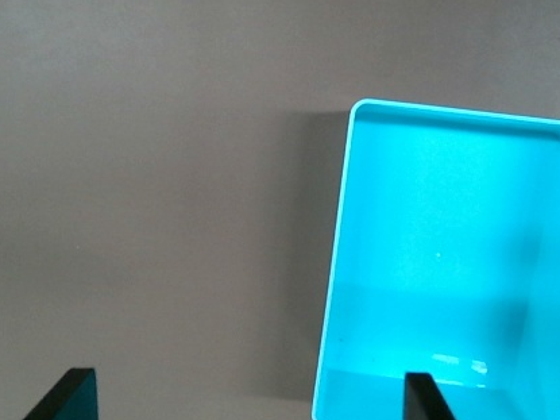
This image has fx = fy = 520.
How far left/right must the TCP travel to sit in line with the turquoise bin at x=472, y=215 in inches? Return JSON. Positive means right.
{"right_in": 8.1}

Along the approach direction, how far is the turquoise bin past the fingertips in inches? Return JSON.
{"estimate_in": 14.8}

